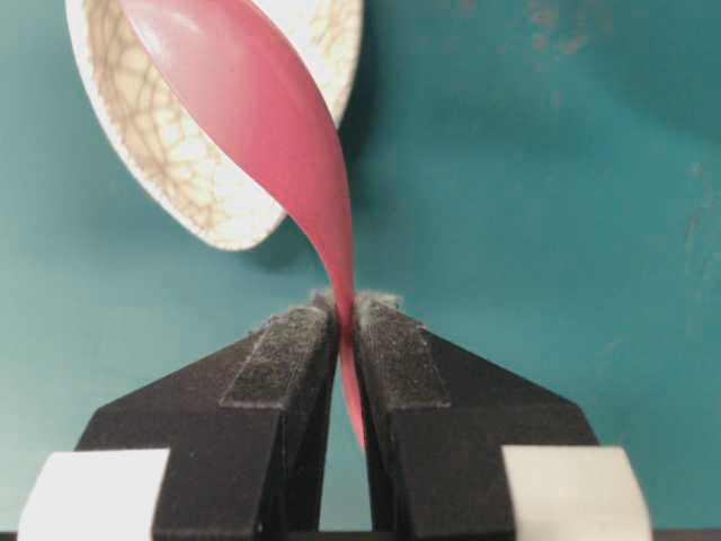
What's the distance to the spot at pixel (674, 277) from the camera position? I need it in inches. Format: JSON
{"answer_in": 9.3}

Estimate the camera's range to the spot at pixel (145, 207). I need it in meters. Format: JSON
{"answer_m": 0.190}

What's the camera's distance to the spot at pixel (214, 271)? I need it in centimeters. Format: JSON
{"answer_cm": 19.9}

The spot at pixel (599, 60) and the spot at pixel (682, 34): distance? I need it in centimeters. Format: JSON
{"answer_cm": 2.8}

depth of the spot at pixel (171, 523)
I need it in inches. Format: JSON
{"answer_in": 2.8}

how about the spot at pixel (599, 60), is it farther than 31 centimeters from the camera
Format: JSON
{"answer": false}

